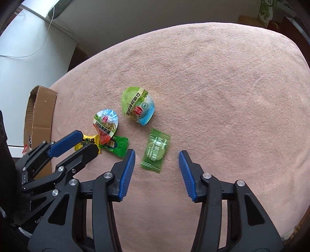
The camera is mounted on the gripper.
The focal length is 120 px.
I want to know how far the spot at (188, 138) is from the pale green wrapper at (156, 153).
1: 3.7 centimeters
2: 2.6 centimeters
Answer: 1
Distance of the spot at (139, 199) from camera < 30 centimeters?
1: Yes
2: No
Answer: 1
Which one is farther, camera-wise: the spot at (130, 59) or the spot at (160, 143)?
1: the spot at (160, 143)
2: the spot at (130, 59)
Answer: 2
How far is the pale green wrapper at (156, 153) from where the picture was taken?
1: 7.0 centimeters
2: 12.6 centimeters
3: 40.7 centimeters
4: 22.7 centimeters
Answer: 2
